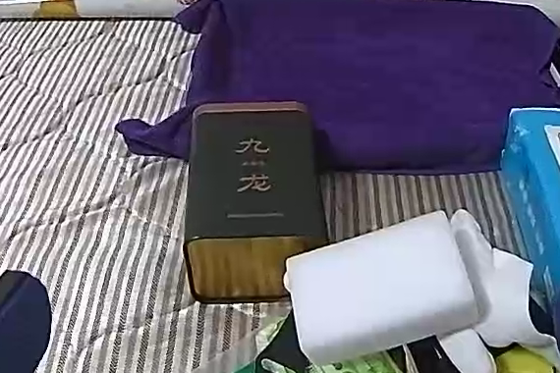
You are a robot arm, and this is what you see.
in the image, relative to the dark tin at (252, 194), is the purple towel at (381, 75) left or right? right
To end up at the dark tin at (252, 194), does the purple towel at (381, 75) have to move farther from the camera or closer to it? closer
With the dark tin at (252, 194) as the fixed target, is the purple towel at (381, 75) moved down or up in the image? down
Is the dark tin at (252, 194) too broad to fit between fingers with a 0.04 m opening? yep
